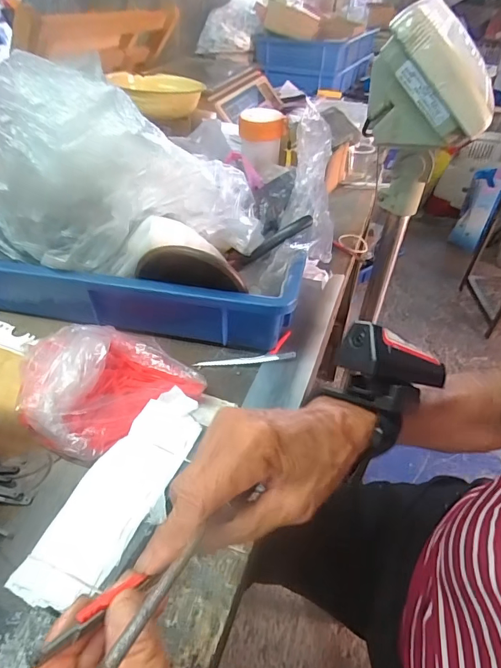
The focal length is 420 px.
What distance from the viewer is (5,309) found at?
500 mm

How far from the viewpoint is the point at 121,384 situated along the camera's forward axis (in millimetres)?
404

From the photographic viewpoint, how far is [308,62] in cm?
123.0

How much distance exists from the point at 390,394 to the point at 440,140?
426mm

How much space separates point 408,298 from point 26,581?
162.4 cm

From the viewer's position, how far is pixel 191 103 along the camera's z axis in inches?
32.56

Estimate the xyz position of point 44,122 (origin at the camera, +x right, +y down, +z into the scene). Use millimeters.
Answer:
(-174, -177, 363)

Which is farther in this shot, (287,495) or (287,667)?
(287,667)

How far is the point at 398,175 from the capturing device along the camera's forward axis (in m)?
0.66

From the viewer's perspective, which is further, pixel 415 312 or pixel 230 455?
pixel 415 312

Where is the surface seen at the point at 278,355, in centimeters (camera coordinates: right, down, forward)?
(3.0, 2.4, 44.1)

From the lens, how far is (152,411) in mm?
332

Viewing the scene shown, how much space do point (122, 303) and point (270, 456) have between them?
0.961 ft

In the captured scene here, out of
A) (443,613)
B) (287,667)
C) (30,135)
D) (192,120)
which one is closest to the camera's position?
(443,613)

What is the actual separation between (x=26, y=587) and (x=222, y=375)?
0.818 feet

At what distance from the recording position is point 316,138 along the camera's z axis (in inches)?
21.02

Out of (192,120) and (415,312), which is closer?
(192,120)

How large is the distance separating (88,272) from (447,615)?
0.42 m

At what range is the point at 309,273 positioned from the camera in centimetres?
55.4

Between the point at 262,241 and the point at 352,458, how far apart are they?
0.33 m

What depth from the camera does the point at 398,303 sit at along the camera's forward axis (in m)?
1.63

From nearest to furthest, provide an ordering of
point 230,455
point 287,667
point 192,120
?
point 230,455, point 287,667, point 192,120

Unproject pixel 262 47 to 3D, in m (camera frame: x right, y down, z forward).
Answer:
(0.032, -0.812, 1.248)
